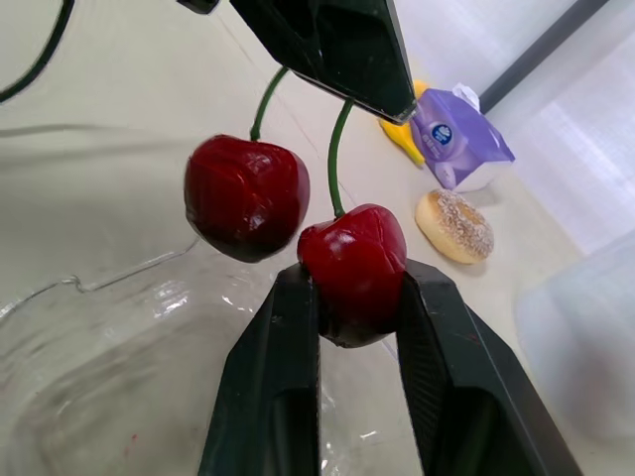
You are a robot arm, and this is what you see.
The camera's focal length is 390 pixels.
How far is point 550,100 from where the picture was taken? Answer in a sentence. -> From the lens, point 550,100 is about 26.4 inches away.
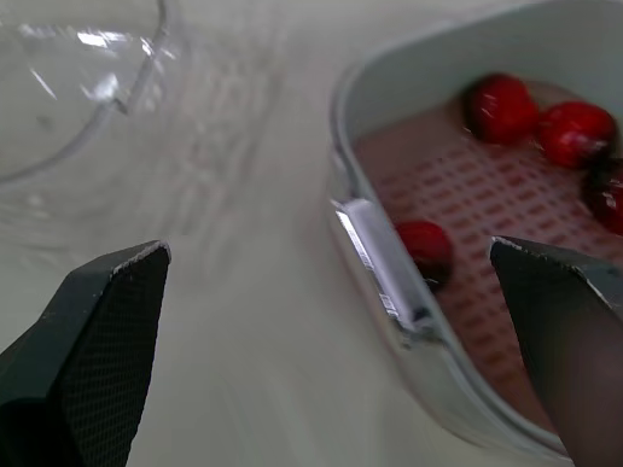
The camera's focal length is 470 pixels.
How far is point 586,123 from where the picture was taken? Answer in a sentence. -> From the lens, point 586,123 is about 7.8 inches away.
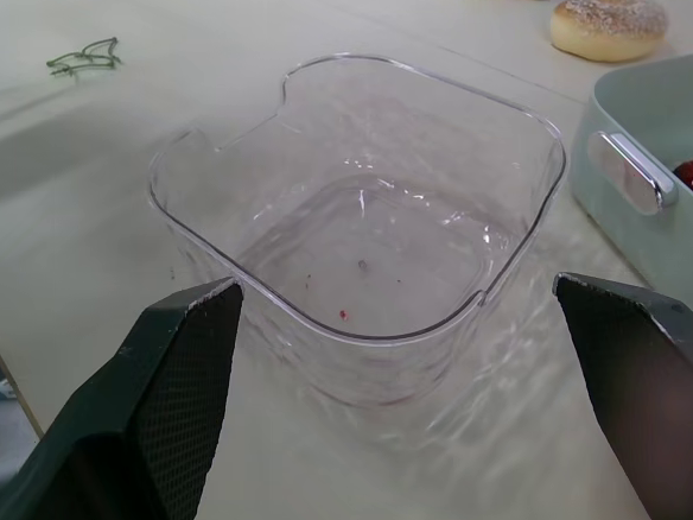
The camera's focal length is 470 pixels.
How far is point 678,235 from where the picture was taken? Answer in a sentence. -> From the lens, point 678,235 is about 7.7 inches away.
